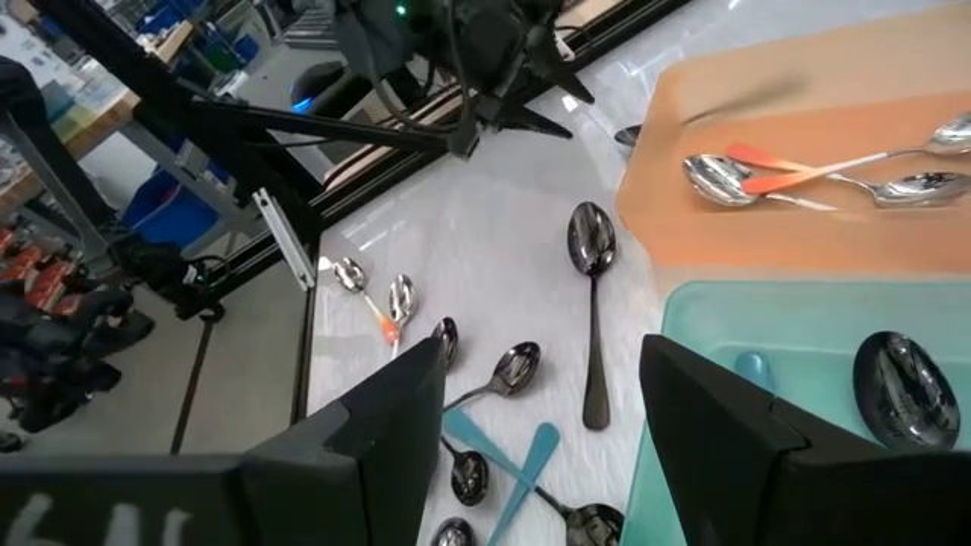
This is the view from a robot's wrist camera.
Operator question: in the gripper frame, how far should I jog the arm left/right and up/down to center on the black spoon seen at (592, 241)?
Go 7.7cm right and 6.7cm down.
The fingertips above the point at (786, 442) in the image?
Yes.
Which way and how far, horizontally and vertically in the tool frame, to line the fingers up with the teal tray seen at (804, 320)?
You'd move 18.7cm right and 7.9cm down.
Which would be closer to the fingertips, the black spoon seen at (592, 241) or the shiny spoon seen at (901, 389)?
The shiny spoon sits closer.
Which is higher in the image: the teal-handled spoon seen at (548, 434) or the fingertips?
The fingertips are higher in the image.
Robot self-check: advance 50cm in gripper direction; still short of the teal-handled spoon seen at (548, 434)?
No
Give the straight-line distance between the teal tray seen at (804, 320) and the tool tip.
Around 27.4cm to the teal tray seen at (804, 320).
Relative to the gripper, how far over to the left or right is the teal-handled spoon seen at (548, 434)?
3.1cm right, approximately.
